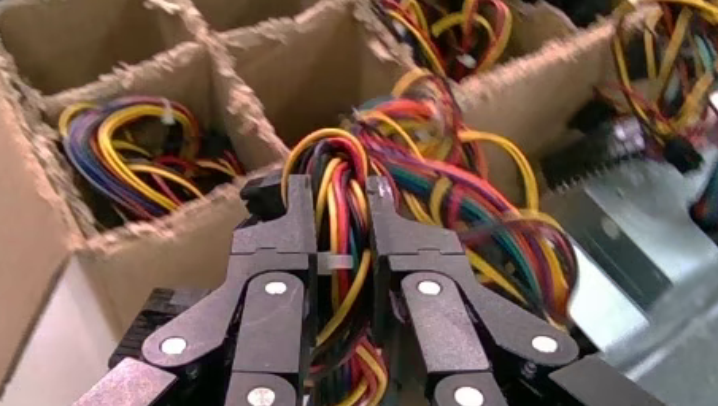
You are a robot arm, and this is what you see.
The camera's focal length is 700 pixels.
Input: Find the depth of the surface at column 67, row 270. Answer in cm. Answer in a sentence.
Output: The surface at column 67, row 270 sits 26.8 centimetres from the camera.
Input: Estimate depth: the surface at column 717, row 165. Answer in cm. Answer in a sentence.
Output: Measured from the camera, the surface at column 717, row 165 is 33.2 centimetres away.
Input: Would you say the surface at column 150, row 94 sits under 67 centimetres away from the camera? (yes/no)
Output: yes
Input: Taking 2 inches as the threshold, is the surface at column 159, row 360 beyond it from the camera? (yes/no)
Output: yes
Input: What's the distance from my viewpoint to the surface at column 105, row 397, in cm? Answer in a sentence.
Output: Relative to the camera, the surface at column 105, row 397 sits at a depth of 9.0 centimetres.
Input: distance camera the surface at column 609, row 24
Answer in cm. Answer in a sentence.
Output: The surface at column 609, row 24 has a depth from the camera of 37.1 centimetres.
